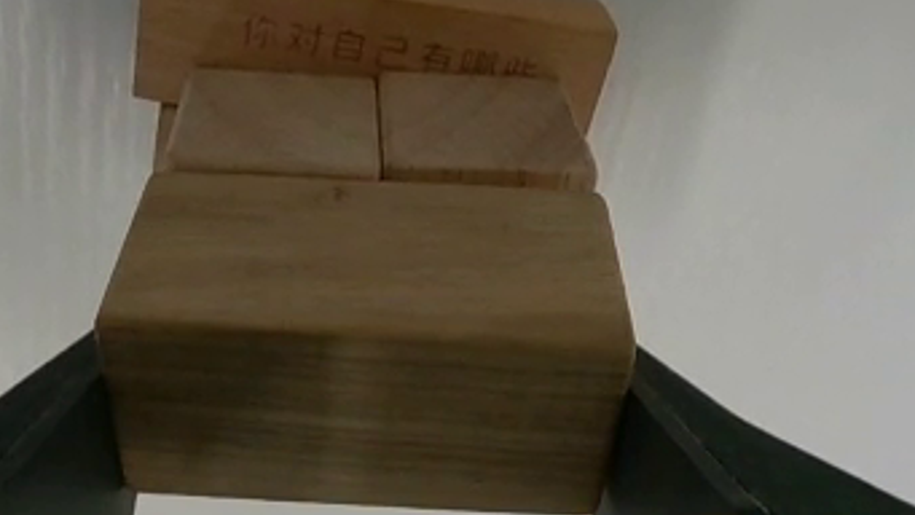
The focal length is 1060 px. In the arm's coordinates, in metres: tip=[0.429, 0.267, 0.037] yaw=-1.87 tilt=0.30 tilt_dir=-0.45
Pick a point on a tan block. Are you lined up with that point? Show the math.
Tan block: at (401, 344)
Where the gripper would land: (356, 356)
Gap right in the picture ≈ 0.004 m
Gap up in the picture ≈ 0.022 m
Picture right, in the arm's axes = (cos(yaw), sin(yaw)) = (cos(-1.87), sin(-1.87)) = (-0.295, -0.956)
Picture up, in the arm's axes = (-sin(yaw), cos(yaw)) = (0.956, -0.295)
Move = gap right × picture right + gap up × picture up = 0.004 × (-0.295, -0.956) + 0.022 × (0.956, -0.295) = (0.020, -0.010) m
Goal = tip + move = (0.429, 0.267) + (0.020, -0.010) = (0.449, 0.257) m
Length of the move = √(0.020² + (-0.010)²) = 0.022 m
Lined up (within 0.02 m)? 0.022 ≥ 0.02, so no
